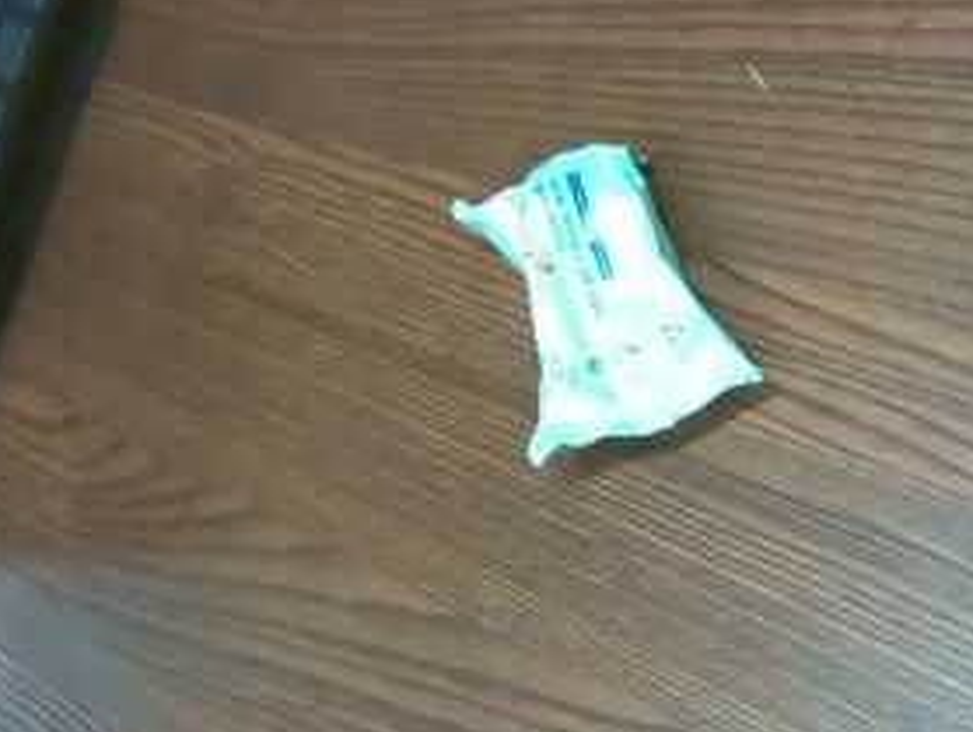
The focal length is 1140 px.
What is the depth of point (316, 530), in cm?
48.5
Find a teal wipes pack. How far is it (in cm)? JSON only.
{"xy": [638, 355], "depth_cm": 40.0}
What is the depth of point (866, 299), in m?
0.399
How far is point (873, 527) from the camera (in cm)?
38.6
